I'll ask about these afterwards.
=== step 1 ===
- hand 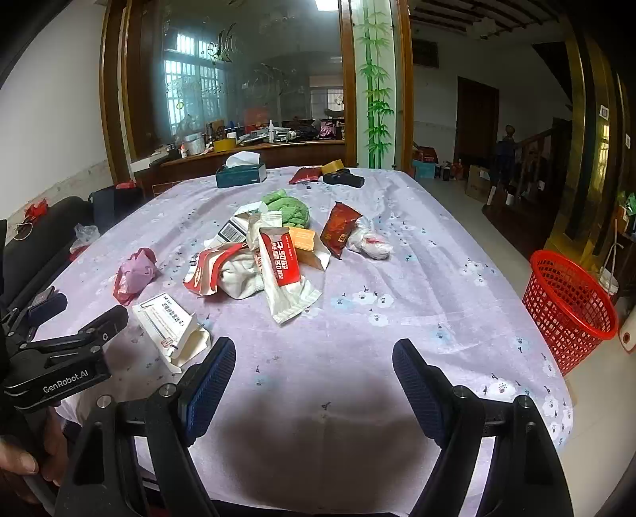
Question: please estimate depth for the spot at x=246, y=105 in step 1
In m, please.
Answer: about 0.972 metres

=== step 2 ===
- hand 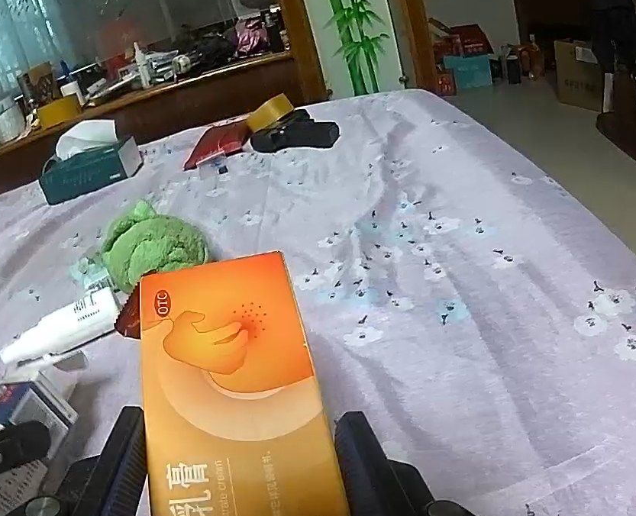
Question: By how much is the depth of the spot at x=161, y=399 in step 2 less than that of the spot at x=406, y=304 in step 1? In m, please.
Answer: 0.139 metres

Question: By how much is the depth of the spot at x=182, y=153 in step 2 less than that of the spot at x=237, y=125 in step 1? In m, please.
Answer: 0.338 metres

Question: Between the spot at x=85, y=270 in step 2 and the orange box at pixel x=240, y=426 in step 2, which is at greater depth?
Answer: the spot at x=85, y=270 in step 2

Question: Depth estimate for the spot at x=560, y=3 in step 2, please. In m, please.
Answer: about 3.645 metres

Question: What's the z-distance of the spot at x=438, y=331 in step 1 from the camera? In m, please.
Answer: about 0.213 metres

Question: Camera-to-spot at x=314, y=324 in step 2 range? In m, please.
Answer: about 0.274 metres

